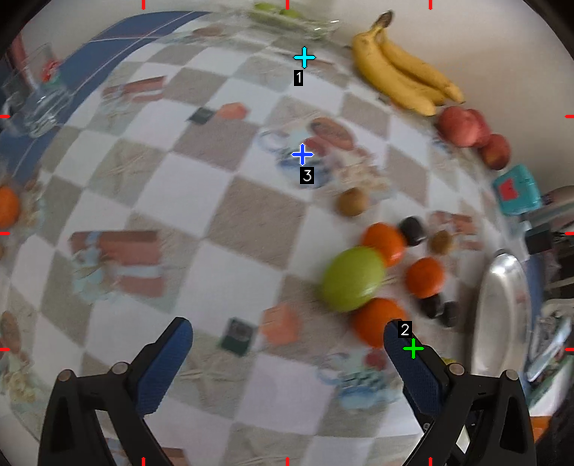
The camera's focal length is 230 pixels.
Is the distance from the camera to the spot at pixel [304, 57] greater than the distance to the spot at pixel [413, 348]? yes
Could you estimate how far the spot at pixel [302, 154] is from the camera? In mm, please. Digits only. 205
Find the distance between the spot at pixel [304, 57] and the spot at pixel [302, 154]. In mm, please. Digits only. 199
